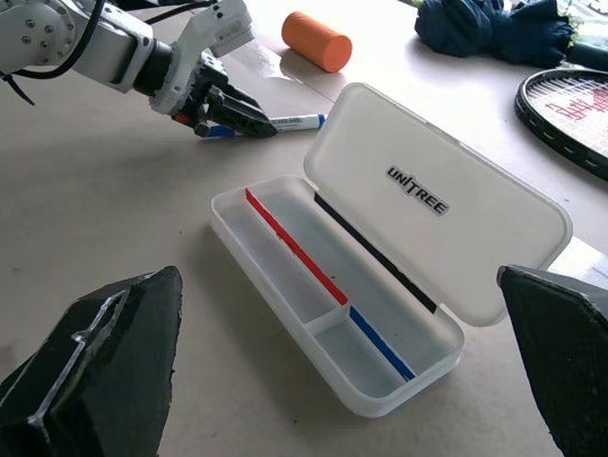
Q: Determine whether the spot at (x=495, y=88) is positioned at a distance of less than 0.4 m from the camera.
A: no
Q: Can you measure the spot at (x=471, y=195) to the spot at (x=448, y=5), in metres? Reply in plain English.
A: My estimate is 0.449 m.
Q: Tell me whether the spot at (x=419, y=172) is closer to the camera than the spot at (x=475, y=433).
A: no
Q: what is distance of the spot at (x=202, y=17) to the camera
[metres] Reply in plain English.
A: I'd say 0.355 m.
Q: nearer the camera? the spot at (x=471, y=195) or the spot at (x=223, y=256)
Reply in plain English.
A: The nearer one is the spot at (x=471, y=195).
